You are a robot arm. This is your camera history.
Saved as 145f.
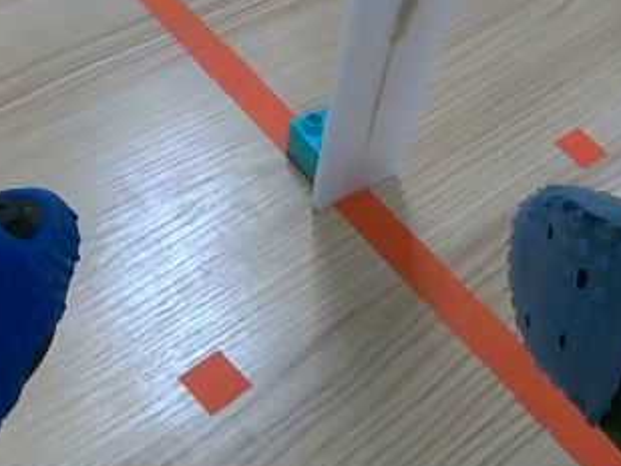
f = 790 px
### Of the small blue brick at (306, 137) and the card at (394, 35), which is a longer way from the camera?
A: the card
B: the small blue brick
B: the small blue brick

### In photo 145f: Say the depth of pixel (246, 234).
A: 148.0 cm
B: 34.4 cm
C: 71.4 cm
B: 34.4 cm

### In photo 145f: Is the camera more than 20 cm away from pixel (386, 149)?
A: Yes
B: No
A: Yes

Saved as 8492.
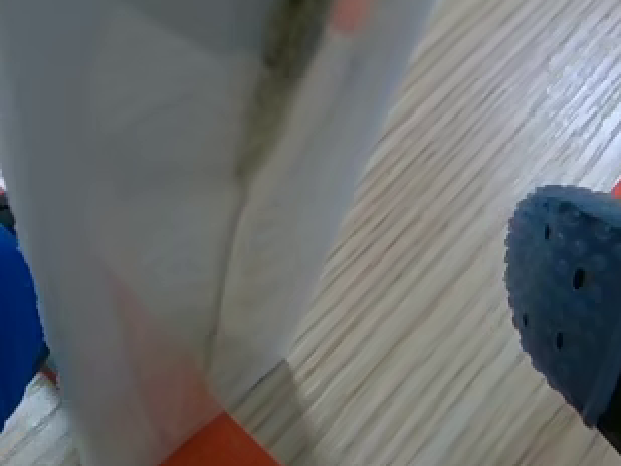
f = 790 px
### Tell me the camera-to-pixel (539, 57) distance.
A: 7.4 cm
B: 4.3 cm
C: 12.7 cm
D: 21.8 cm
D: 21.8 cm

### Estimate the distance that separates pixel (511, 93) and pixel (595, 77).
2.7 cm

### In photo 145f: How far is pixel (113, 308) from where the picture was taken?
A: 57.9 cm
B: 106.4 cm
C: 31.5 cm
C: 31.5 cm

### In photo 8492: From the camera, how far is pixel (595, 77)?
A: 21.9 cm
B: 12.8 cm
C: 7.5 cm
A: 21.9 cm

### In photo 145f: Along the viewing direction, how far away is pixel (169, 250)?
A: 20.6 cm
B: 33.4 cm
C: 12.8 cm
B: 33.4 cm

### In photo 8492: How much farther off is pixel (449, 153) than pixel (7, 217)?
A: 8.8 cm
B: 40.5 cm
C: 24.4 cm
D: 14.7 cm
A: 8.8 cm

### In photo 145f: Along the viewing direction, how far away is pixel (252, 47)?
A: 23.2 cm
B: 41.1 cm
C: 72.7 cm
B: 41.1 cm

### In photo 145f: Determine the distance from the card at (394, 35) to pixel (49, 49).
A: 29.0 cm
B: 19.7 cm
B: 19.7 cm

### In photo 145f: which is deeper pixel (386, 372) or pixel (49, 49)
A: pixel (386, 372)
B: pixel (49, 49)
B: pixel (49, 49)

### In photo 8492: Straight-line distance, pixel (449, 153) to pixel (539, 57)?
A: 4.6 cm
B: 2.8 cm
A: 4.6 cm

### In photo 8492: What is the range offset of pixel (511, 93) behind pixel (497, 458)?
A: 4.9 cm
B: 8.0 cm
A: 4.9 cm

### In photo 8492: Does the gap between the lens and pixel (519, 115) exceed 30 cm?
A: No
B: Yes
A: No

